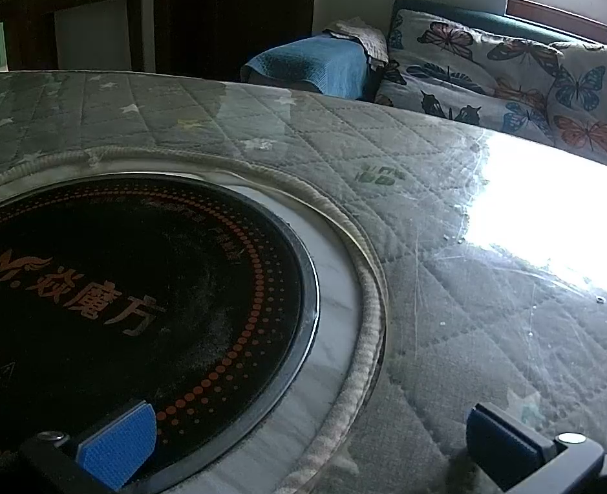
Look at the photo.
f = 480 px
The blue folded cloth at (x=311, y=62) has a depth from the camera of 47.7 inches.
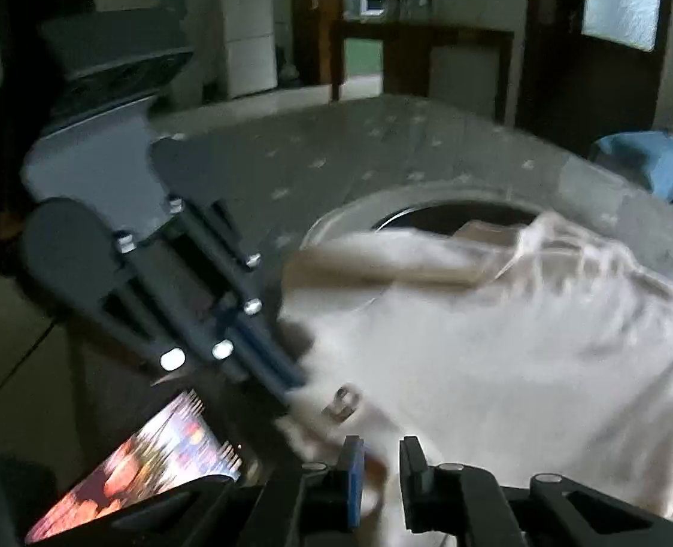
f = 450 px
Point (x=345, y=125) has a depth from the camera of 29.0 inches.
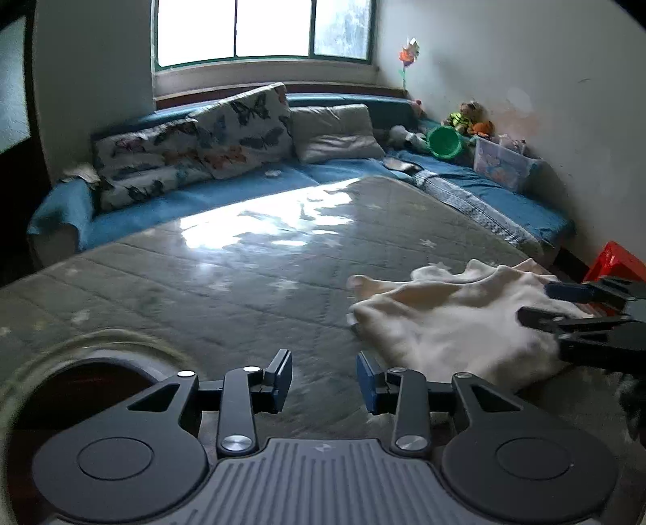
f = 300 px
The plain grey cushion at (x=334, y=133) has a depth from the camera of 69.5 inches.
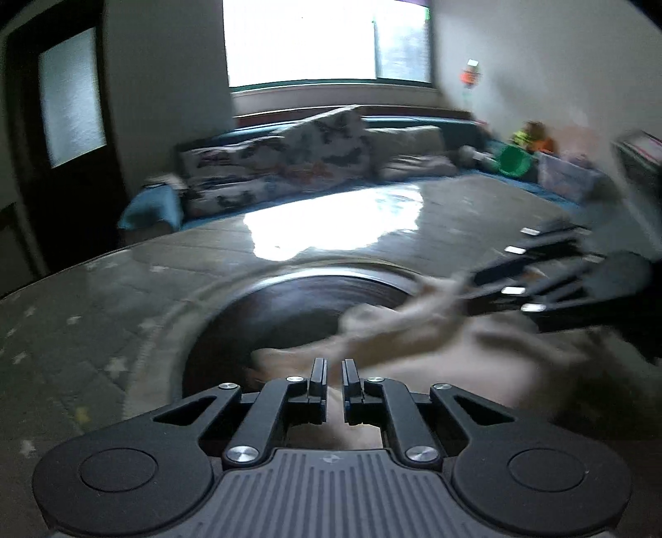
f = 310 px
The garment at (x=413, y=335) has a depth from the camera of 8.9 inches.
